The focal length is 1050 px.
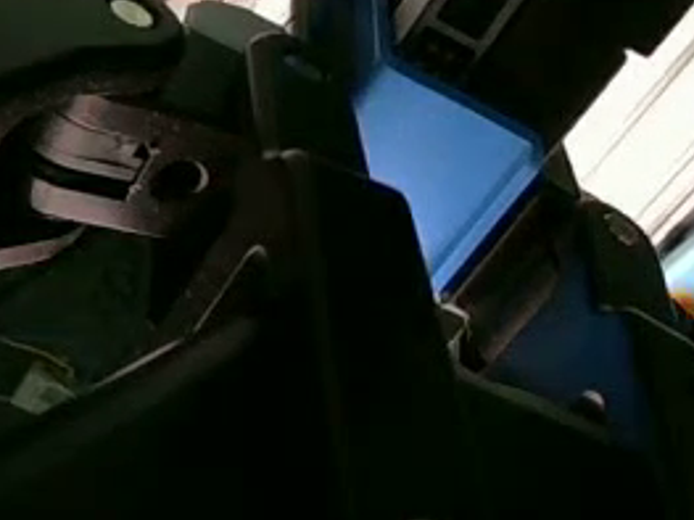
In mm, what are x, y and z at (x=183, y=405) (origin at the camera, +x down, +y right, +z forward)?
(10, -12, 79)

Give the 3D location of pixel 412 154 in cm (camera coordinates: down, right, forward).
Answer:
(-1.3, 0.8, 13.0)

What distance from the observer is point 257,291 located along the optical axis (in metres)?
0.092

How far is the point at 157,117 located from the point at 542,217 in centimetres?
5.4

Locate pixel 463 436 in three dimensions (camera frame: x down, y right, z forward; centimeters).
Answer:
(1.3, 0.9, 8.0)

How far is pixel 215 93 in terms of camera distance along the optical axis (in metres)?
0.116

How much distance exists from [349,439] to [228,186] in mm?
49

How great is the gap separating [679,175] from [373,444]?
521mm

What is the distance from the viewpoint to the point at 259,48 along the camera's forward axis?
0.121 m

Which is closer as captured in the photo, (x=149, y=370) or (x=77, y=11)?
(x=149, y=370)

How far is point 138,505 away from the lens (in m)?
0.070

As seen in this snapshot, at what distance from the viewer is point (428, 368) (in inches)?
3.30

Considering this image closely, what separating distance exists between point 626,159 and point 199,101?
47.3cm

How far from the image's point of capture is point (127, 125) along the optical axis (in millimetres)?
108

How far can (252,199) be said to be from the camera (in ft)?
0.326

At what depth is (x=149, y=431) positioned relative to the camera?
75mm

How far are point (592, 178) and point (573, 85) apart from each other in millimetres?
442

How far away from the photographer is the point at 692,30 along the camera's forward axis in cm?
50.8
